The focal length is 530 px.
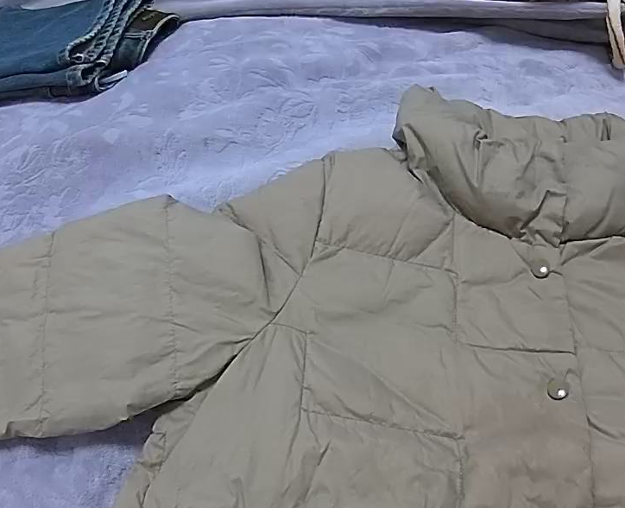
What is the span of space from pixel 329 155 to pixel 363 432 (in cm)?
22.7

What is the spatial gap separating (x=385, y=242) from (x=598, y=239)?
177 mm

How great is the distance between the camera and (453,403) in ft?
1.011

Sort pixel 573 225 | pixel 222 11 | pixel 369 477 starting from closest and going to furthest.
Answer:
pixel 369 477, pixel 573 225, pixel 222 11

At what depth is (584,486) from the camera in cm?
27.1

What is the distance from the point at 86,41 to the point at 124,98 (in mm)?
119

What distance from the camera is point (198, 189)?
0.447m

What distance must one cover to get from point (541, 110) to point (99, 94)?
482mm

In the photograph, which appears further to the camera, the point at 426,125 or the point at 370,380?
the point at 426,125

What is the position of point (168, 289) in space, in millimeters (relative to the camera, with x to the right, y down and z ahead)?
(-97, 22, 353)

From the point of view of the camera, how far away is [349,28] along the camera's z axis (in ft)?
2.056

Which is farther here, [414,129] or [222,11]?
[222,11]

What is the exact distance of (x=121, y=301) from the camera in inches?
13.79

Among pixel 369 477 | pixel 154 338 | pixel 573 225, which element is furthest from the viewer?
pixel 573 225

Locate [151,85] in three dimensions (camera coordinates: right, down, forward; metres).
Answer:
(-0.176, -0.195, 0.562)

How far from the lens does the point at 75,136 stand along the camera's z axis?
0.497 m

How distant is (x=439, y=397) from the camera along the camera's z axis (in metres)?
0.310

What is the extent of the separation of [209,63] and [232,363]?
39.4 cm

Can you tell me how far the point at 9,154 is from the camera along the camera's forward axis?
0.495m

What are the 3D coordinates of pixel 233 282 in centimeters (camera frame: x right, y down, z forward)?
(-5.3, 1.9, 35.8)

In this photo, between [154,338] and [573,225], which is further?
[573,225]

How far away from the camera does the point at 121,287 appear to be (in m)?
0.356

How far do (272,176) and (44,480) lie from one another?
299 mm
